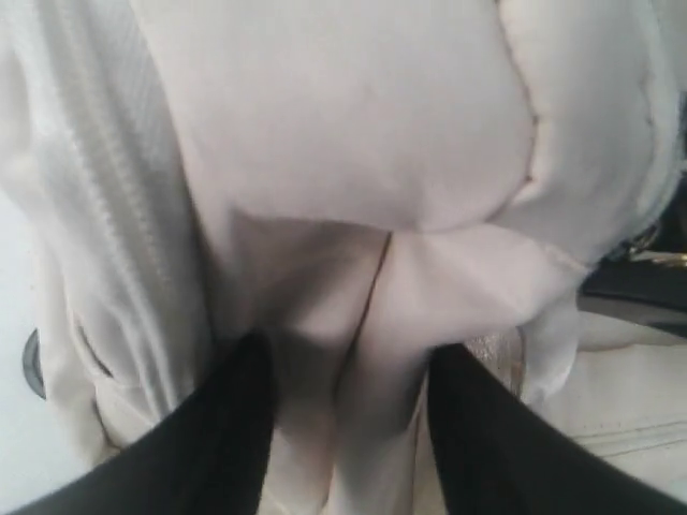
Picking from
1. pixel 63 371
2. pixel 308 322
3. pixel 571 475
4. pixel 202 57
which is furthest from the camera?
pixel 63 371

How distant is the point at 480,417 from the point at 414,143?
4.5 centimetres

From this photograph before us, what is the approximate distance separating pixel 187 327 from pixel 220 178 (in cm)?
3.1

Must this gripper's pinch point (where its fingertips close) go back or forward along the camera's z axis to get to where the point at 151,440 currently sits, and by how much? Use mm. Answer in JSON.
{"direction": "back", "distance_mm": 43}

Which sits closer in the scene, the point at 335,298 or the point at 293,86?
the point at 293,86

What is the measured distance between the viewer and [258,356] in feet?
0.341

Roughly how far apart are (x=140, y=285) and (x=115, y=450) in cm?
10.5

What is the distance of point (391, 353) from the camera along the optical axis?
4.28 inches

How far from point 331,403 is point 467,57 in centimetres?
8.1

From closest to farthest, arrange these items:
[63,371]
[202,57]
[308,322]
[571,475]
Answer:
1. [571,475]
2. [202,57]
3. [308,322]
4. [63,371]

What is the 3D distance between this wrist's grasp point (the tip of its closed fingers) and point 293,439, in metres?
0.023

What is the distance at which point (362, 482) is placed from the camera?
0.130 metres

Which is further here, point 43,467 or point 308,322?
point 43,467

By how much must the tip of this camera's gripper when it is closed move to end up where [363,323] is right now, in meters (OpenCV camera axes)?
(0.003, -0.013, -0.008)

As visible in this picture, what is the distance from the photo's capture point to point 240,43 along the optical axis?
0.087 meters

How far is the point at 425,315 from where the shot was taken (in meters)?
0.103

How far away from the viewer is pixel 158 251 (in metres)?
0.094

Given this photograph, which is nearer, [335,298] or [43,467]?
[335,298]

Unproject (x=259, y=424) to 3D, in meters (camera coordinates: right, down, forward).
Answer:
(-0.016, 0.037, 0.103)

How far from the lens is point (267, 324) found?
115mm

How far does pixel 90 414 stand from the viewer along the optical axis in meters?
0.170

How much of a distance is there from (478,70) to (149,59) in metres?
0.053

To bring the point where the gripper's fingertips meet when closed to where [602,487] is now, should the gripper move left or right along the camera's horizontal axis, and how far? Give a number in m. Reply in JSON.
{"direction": "right", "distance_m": 0.030}

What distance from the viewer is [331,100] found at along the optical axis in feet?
0.283

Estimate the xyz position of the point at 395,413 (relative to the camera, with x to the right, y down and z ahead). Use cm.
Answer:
(1.2, 4.0, 11.7)

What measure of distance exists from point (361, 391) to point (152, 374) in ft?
0.143

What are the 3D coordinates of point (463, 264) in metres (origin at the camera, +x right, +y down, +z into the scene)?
(0.023, 0.006, 0.100)
